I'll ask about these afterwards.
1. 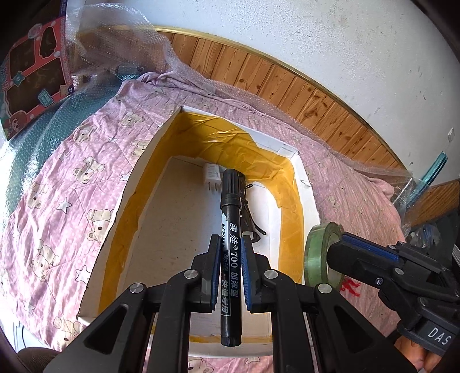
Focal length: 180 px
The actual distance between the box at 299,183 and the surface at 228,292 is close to 217 mm.
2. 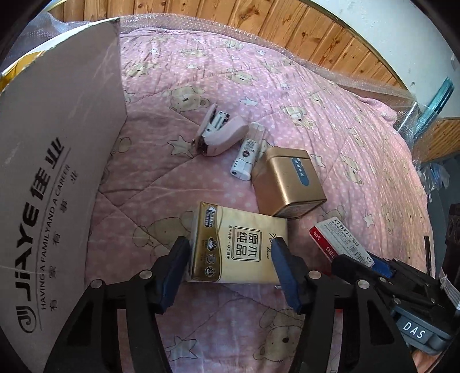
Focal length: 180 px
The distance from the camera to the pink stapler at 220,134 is 163 mm.
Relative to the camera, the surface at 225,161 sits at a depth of 175 mm.
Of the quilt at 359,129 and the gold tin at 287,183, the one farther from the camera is the quilt.
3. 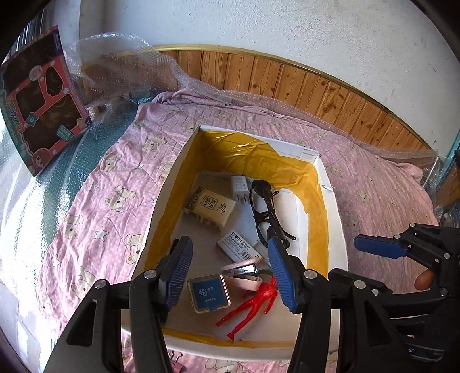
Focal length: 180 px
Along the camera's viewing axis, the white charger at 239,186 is 343 mm out.
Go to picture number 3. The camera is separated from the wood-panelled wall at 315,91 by 516 mm.
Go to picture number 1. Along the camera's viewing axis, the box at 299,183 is 268 mm out.
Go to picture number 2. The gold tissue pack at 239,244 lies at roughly 116 mm from the camera.
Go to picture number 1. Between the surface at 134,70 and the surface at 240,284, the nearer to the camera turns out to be the surface at 240,284.
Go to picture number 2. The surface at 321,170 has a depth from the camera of 213 mm.
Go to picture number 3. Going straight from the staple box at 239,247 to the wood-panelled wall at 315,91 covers 604 mm.
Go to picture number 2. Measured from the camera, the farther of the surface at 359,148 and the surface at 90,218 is the surface at 359,148.
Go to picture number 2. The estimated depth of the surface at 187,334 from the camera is 101 mm.
